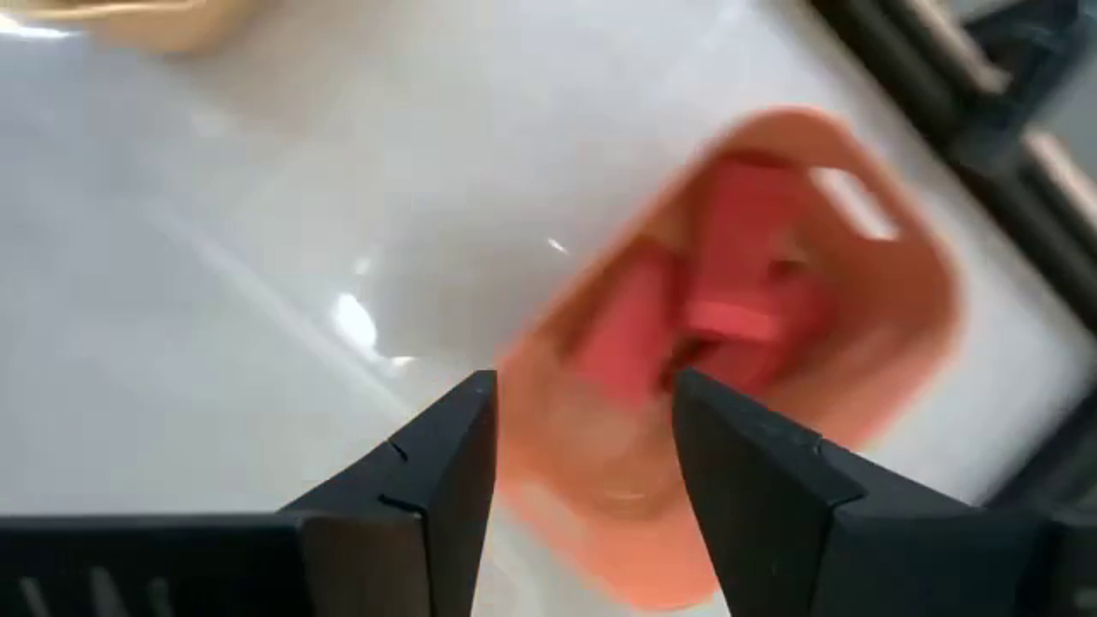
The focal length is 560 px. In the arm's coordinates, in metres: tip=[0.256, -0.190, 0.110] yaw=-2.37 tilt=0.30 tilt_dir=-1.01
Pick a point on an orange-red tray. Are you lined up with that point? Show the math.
Orange-red tray: pixel (892, 326)
Spot straight below the gripper: (554, 333)
Gap right in the image: about 0.119 m
Gap up in the image: about 0.005 m
Image right, in the arm's axes = (cos(yaw), sin(yaw)) = (cos(-2.37), sin(-2.37)) = (-0.717, -0.697)
Image up, in the arm's axes = (-sin(yaw), cos(yaw)) = (0.697, -0.717)
Move = gap right * image right + gap up * image up = 0.119 * (-0.717, -0.697) + 0.005 * (0.697, -0.717) = (-0.082, -0.087) m
Target = tip + move = (0.256, -0.190) + (-0.082, -0.087) = (0.174, -0.277) m
Length of the move = sqrt((-0.082)^2 + (-0.087)^2) = 0.120 m
Lined up (within 0.02 m)? 0.120 >= 0.02, so no
